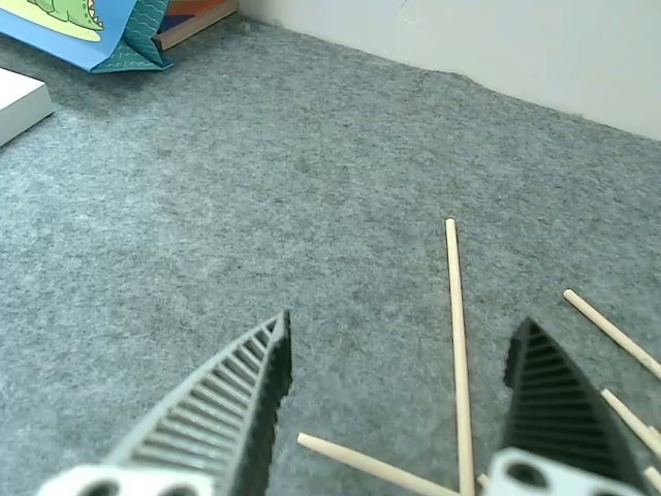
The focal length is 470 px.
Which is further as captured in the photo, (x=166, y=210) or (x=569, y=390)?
(x=166, y=210)

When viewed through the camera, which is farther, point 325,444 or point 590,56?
point 590,56

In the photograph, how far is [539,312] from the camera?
25.3cm

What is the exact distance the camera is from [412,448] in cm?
19.7

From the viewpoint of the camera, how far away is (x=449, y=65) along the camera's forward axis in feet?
1.403

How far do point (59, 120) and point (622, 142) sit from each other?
16.93 inches

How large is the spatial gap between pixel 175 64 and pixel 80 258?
217mm

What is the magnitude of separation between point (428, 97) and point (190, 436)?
369 millimetres

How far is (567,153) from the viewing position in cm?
36.2

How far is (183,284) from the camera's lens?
0.242 m

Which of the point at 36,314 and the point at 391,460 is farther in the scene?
the point at 36,314

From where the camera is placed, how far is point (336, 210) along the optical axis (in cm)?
29.2

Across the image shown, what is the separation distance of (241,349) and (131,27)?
0.321m

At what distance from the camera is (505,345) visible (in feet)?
0.775

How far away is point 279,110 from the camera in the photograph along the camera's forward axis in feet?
1.193

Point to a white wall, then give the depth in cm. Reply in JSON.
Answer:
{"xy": [537, 53], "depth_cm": 39.0}

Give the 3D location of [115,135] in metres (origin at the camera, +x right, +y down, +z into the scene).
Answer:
(-0.146, -0.077, 0.320)

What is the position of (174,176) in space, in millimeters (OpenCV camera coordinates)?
(-99, -46, 298)
